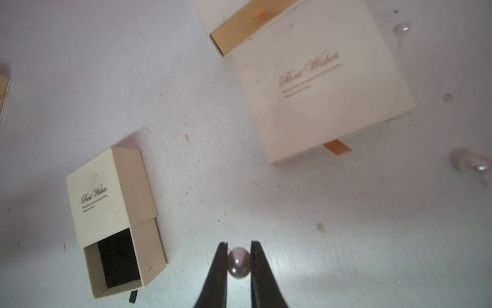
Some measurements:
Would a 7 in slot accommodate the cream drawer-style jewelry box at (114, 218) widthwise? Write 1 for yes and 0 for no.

1

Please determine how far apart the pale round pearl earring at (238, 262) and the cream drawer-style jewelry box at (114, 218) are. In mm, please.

About 147 mm apart.

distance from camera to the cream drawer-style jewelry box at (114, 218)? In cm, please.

Close to 17.3 cm.

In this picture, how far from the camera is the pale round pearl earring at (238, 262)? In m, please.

Roughly 0.094 m.

